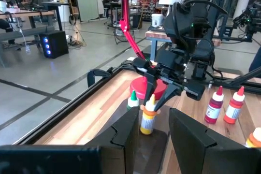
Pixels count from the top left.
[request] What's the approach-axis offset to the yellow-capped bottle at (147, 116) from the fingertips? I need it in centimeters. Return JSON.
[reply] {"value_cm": 24.8}
